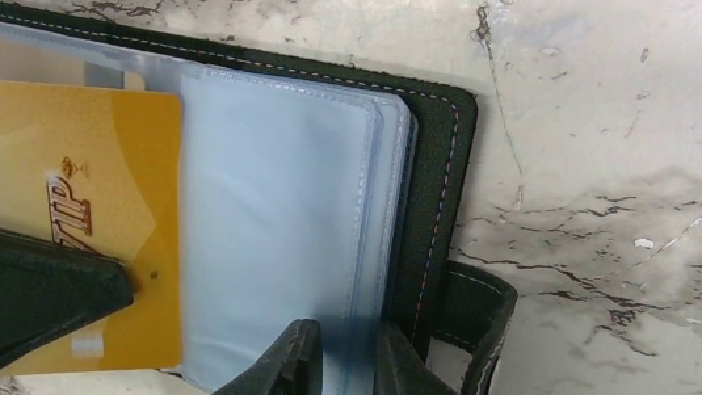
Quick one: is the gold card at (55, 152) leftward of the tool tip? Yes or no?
Yes
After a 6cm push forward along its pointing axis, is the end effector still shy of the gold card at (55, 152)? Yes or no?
No
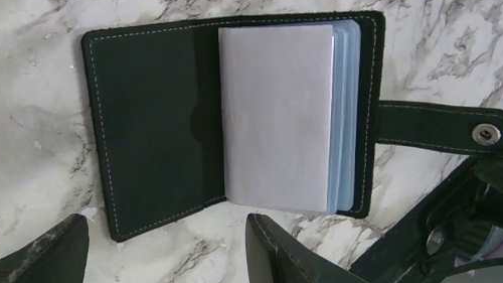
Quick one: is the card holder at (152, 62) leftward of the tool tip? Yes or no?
Yes
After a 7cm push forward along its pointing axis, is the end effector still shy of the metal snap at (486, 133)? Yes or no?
No
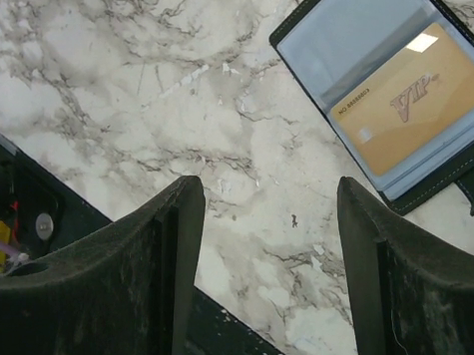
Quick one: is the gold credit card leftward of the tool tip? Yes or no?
No
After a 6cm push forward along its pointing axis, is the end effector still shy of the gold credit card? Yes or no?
Yes
